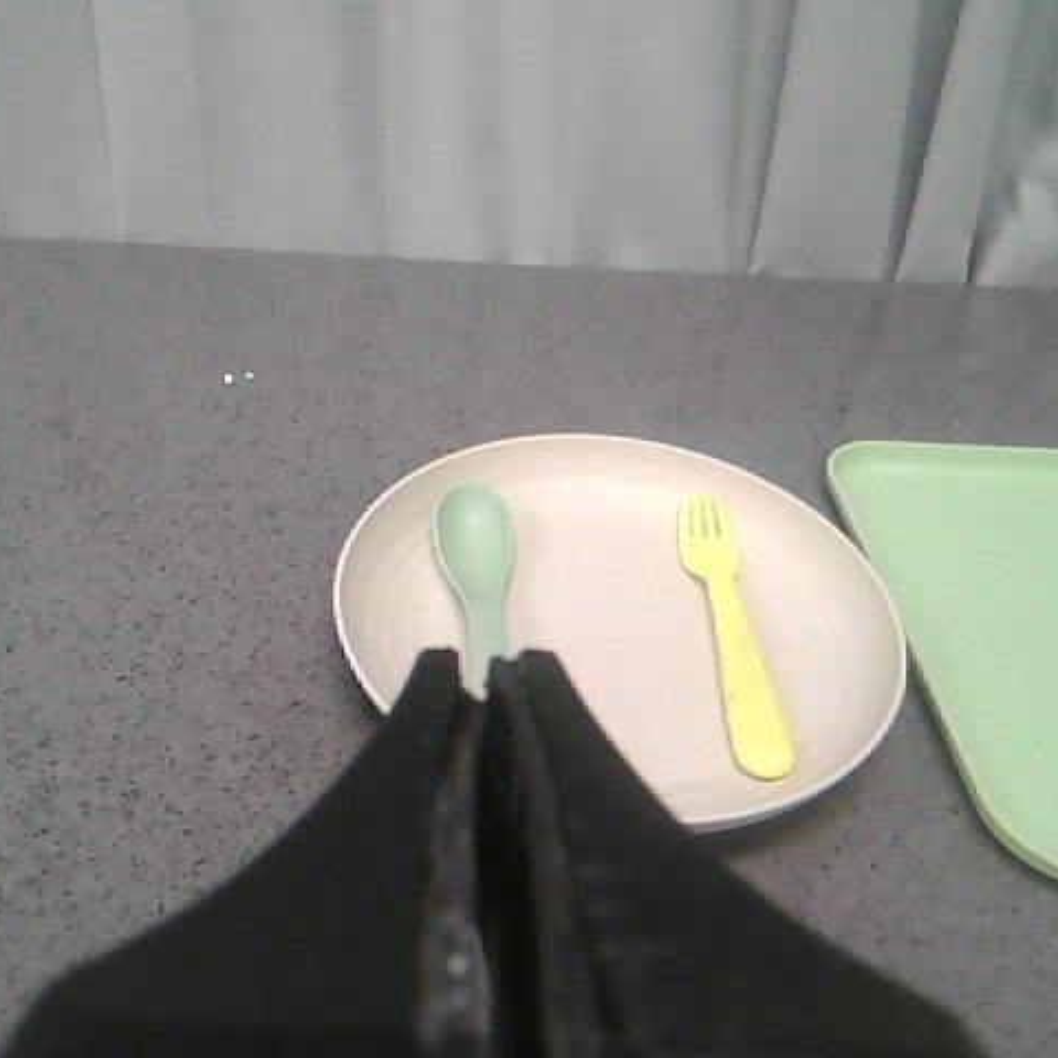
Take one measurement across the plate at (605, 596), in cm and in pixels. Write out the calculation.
True span ≈ 22.3 cm
Edge pixels: (365, 515), (893, 714)
Apparent span = √((893 − 365)² + (714 − 515)²) = 564 px
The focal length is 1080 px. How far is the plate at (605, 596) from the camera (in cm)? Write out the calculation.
Depth = focal length × true span ÷ apparent span = 1080 × 22.3 ÷ 564 = 42.7 cm
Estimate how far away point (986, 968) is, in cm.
34.1
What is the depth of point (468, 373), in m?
0.637
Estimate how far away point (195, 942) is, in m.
0.064
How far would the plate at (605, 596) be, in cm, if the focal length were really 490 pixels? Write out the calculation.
Depth = focal length × true span ÷ apparent span = 490 × 22.3 ÷ 564 = 19.4 cm
